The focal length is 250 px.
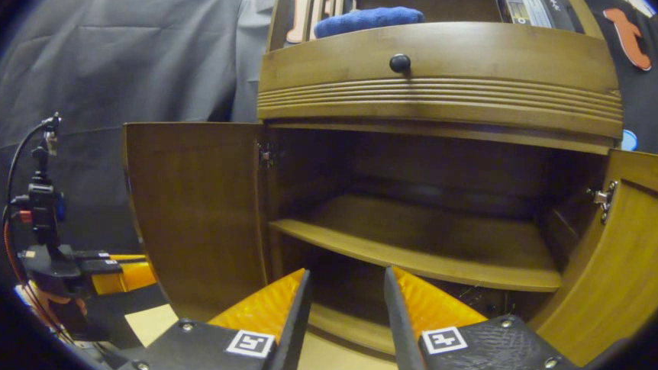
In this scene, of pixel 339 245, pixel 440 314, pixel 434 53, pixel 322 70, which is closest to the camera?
pixel 440 314

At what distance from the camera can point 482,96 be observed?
20.0 cm

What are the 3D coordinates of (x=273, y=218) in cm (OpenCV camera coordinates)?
(-10.3, 7.1, 44.2)

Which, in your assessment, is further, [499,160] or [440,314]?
[499,160]

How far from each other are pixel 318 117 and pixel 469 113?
20.0cm

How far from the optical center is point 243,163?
1.220 ft

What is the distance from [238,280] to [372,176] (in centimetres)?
43.9

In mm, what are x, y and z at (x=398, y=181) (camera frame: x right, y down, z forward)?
(178, -8, 607)

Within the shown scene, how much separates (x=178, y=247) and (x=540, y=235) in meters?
0.620

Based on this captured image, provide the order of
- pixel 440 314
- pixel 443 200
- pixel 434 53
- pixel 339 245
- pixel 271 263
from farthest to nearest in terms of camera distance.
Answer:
pixel 443 200
pixel 271 263
pixel 339 245
pixel 434 53
pixel 440 314

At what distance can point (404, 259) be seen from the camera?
1.050ft

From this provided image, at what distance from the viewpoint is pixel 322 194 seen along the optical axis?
1.889ft

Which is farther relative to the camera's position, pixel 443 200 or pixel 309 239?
pixel 443 200

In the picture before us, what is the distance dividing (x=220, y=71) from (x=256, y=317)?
36.05 inches

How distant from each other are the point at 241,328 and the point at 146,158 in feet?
0.884

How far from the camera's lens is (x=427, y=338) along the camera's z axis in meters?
0.067

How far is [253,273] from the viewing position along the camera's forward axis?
16.47 inches

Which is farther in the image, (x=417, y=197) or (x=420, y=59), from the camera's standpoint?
(x=417, y=197)

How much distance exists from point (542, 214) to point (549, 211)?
4.5cm

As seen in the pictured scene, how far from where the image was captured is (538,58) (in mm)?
150

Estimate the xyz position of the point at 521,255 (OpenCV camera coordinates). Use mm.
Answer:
(297, 133, 282)

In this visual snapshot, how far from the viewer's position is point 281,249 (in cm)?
46.6

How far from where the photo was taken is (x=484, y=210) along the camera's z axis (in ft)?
1.594
